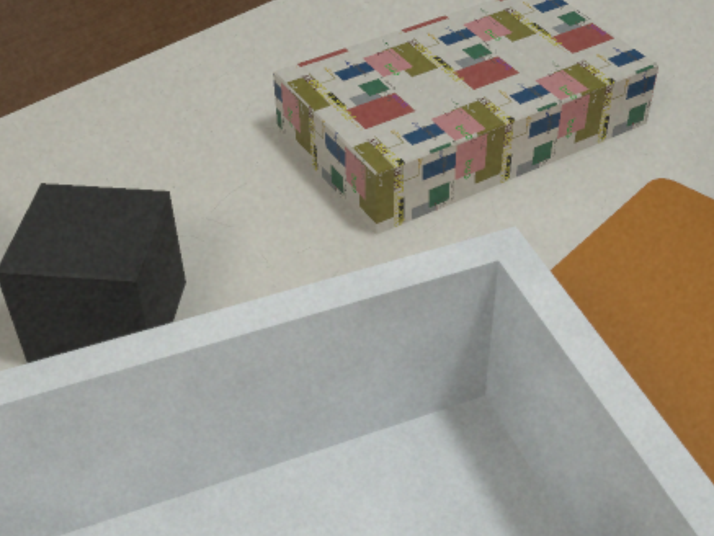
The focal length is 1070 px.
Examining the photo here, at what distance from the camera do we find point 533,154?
52.2 cm

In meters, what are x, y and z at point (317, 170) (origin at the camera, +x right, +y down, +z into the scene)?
(-0.019, -0.048, 0.530)

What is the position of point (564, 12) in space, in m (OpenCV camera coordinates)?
(0.110, -0.136, 0.571)

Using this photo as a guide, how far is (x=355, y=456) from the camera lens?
398mm

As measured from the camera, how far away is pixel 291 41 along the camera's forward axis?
62.1cm

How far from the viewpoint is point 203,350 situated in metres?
0.343

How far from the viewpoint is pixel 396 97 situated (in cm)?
51.5

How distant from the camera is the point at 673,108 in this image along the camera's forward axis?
0.568m

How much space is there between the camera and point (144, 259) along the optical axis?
411mm

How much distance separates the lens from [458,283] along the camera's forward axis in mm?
369

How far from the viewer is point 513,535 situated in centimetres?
37.1
